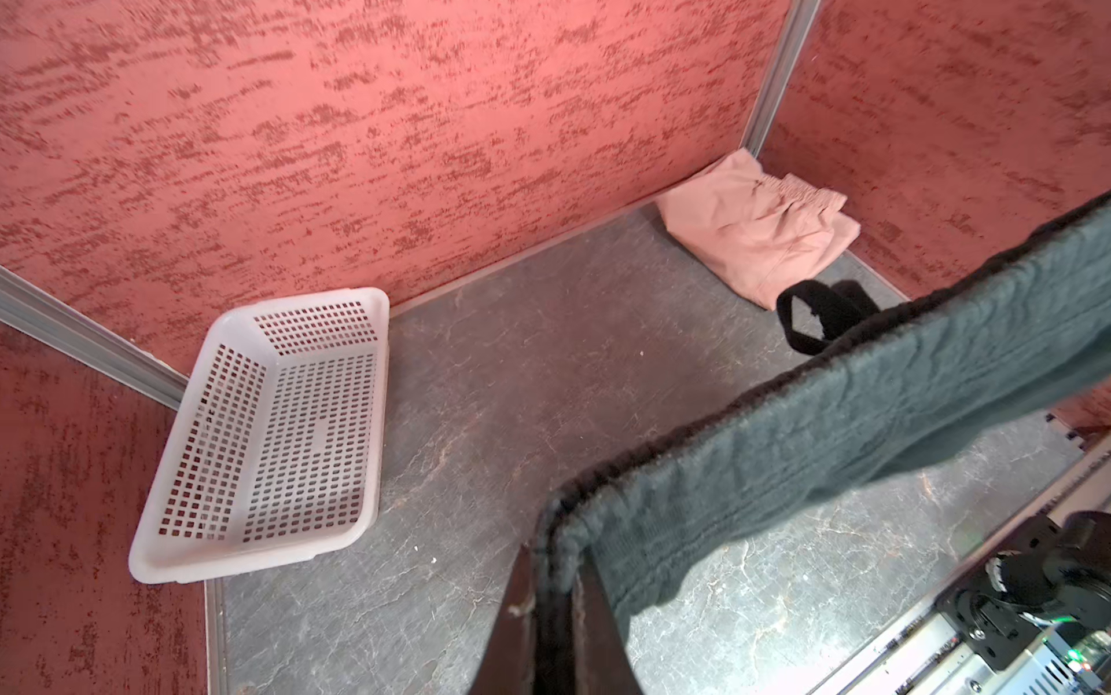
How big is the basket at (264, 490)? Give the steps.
Real size ≈ 35.8 cm
Opposite edges: (251, 570), (268, 300)
Size in pixels = √((268 − 251)² + (570 − 300)²) = 271 px
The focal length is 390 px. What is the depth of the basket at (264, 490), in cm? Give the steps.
Distance = focal length × real size / size in pixels = 390 × 35.8 / 271 = 51.5 cm
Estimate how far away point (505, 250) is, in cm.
77.7
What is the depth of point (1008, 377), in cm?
15.9
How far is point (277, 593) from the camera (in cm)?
49.7
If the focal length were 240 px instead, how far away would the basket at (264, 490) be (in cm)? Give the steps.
Distance = focal length × real size / size in pixels = 240 × 35.8 / 271 = 31.7 cm
